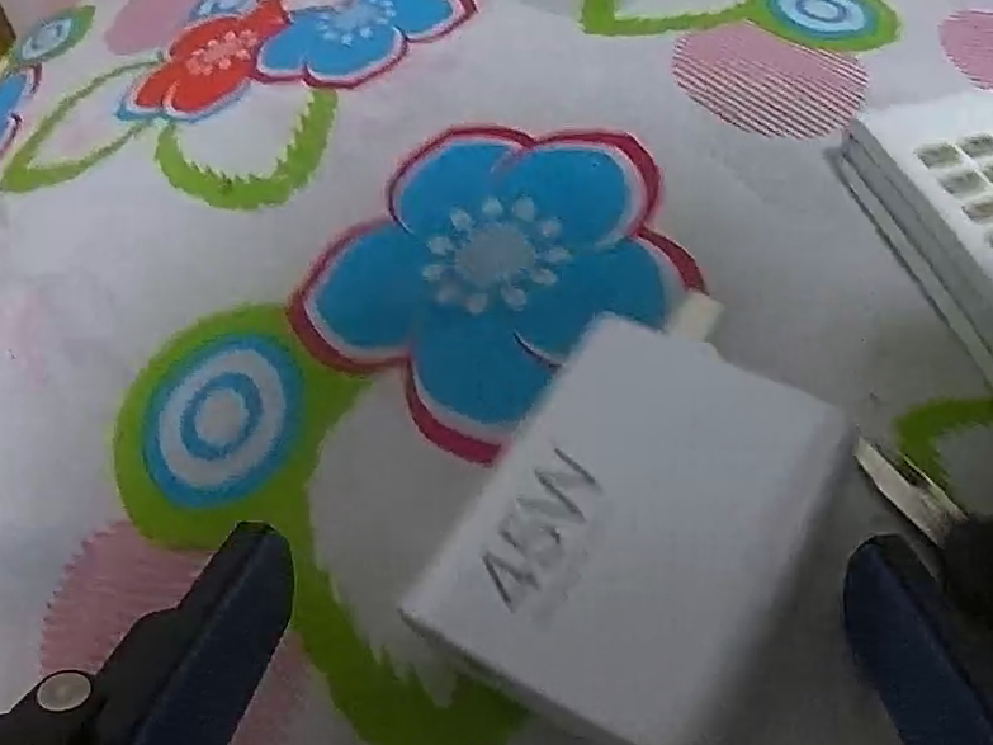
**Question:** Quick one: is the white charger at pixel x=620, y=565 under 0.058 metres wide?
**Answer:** Yep.

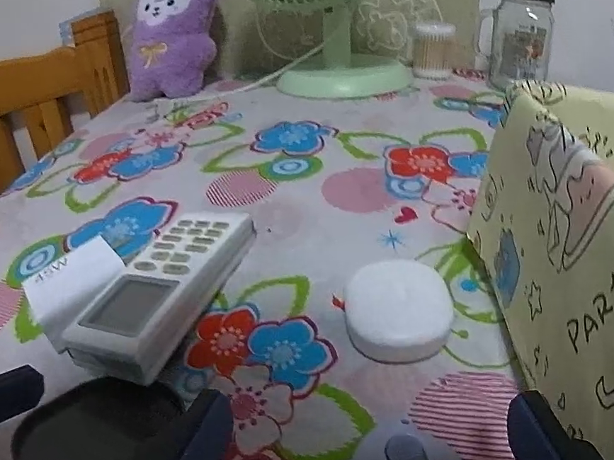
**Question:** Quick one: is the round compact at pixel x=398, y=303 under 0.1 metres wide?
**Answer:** Yep.

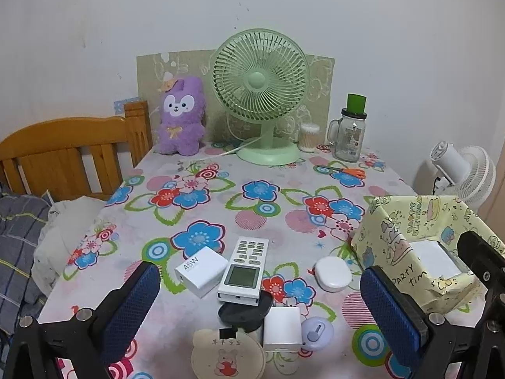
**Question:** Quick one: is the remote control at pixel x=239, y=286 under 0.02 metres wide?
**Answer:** Nope.

